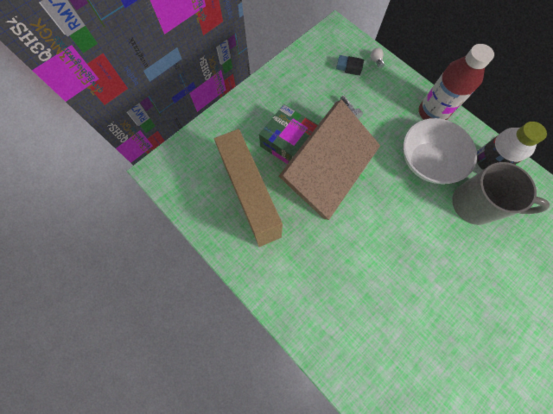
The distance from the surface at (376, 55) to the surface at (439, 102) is 6 inches.
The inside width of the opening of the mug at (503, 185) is 3 inches.
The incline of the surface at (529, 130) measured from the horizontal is 1 deg.
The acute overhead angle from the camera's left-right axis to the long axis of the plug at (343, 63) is 13 deg.
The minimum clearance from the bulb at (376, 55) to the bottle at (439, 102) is 4 inches.
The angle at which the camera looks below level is 73 deg.
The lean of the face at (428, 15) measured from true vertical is 0 deg.
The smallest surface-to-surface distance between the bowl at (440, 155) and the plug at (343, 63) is 6 inches.
